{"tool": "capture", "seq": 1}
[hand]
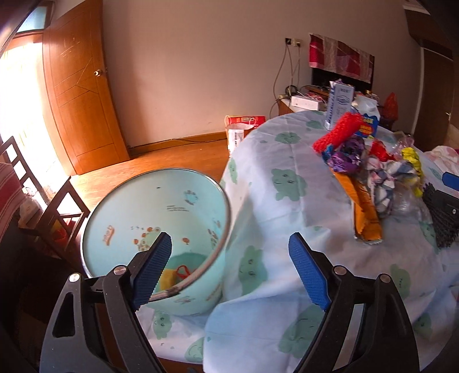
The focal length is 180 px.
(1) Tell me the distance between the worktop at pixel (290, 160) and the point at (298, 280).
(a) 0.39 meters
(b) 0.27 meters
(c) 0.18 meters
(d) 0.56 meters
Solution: (c) 0.18 meters
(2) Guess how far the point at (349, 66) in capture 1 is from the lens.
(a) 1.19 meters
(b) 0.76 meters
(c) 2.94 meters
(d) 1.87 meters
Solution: (a) 1.19 meters
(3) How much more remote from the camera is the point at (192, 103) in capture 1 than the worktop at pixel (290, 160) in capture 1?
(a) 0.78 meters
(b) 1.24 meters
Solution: (b) 1.24 meters
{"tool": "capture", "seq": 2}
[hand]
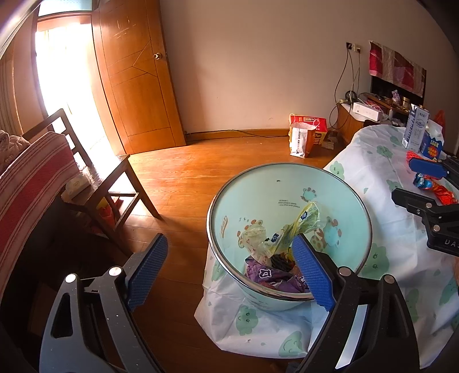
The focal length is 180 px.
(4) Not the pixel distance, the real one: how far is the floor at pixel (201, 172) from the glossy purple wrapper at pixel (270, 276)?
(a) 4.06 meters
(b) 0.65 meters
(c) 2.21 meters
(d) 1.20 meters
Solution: (d) 1.20 meters
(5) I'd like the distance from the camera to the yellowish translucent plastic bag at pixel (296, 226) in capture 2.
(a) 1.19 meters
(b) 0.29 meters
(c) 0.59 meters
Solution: (b) 0.29 meters
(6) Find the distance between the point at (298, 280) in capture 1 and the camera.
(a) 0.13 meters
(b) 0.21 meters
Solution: (a) 0.13 meters
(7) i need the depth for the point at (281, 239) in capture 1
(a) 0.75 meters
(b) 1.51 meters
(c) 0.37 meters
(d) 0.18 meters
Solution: (d) 0.18 meters
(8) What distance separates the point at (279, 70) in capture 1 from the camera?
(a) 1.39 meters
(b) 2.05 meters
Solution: (a) 1.39 meters
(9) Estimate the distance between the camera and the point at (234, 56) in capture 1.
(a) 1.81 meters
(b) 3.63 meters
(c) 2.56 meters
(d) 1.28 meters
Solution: (d) 1.28 meters
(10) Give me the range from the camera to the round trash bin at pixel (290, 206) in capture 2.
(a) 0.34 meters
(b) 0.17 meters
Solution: (a) 0.34 meters
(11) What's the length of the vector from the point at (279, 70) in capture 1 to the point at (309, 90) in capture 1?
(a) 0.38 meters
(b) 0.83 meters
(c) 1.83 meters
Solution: (a) 0.38 meters
